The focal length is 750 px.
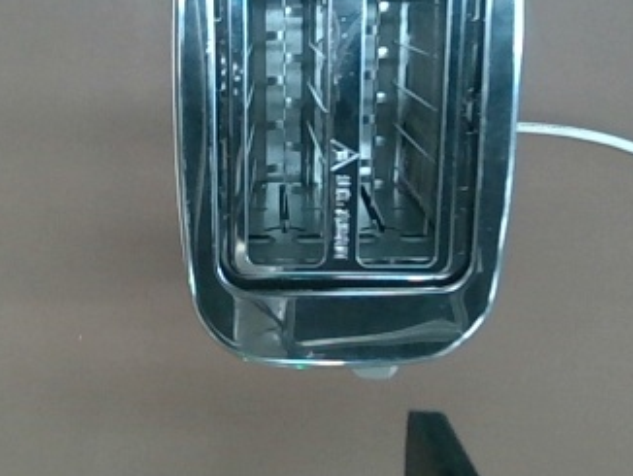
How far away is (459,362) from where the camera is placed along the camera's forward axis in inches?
22.93

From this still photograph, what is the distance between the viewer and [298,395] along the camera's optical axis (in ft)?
1.911

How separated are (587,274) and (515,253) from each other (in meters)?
0.055

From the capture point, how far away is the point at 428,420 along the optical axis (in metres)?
0.145

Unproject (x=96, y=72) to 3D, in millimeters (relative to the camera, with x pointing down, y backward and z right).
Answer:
(-113, -495, -151)

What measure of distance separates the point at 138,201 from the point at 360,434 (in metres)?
0.245

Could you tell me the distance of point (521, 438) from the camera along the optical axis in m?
0.606

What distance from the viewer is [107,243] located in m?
0.534

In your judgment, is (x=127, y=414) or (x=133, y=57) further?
(x=127, y=414)

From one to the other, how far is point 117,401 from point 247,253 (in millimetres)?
272

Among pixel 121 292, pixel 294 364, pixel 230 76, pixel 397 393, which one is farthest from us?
pixel 397 393

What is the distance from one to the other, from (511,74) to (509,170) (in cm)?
4.4

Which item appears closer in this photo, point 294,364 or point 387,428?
point 294,364

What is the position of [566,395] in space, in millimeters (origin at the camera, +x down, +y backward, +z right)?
(116, -597, 184)

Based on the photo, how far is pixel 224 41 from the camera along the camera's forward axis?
0.322 metres

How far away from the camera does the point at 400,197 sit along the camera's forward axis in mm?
429

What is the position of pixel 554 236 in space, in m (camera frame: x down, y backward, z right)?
(-0.003, -0.556, 0.168)

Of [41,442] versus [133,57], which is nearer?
[133,57]

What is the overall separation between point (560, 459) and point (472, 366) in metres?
0.106

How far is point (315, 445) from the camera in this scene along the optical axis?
1.959 feet

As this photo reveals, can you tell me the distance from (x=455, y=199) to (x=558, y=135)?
0.206m

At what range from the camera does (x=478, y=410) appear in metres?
0.596

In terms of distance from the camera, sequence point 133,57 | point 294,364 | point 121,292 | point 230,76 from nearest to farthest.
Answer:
point 230,76, point 294,364, point 133,57, point 121,292
